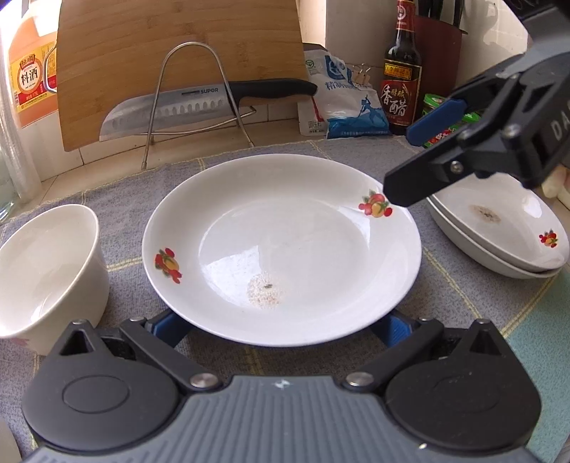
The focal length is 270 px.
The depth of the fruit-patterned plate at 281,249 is 18.1 centimeters.
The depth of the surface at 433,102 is 30.9 centimeters.
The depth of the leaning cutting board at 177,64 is 26.2 centimeters.
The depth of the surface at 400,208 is 17.4 centimeters.
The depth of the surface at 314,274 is 16.5 centimeters.
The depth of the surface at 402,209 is 17.3 centimeters.
